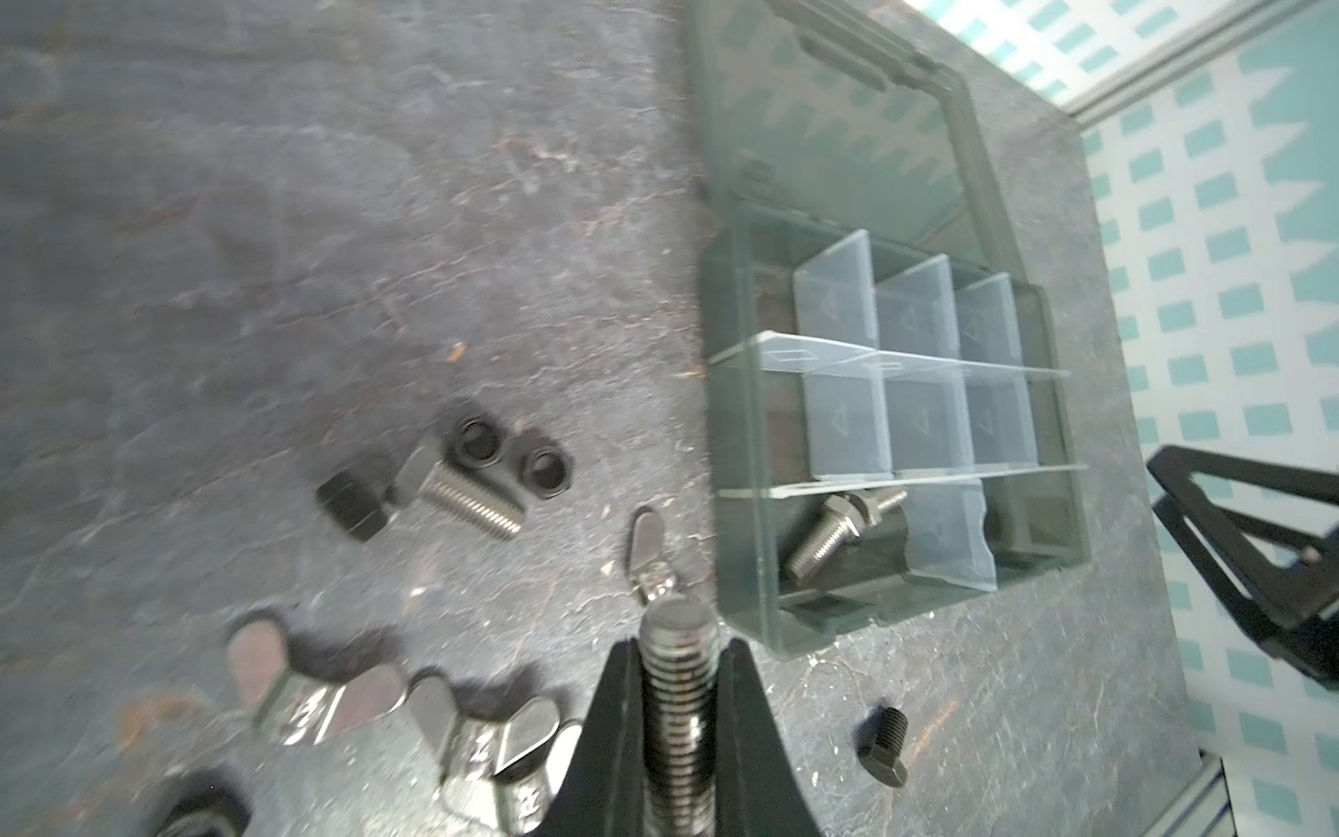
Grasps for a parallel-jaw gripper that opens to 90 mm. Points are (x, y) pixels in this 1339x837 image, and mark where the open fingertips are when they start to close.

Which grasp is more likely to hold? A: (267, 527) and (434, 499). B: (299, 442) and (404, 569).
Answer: B

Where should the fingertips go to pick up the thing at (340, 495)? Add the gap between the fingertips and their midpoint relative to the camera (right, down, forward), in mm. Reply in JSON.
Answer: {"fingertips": [[353, 435], [361, 577]], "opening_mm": 48, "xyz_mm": [-117, 34, 170]}

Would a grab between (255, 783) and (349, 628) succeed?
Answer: Yes

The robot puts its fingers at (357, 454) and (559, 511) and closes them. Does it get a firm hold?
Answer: No

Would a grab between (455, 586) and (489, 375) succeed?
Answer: Yes

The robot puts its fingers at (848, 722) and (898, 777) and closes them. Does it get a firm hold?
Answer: Yes

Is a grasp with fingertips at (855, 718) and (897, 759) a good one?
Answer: Yes

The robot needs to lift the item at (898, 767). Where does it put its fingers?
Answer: [[842, 770], [914, 711]]

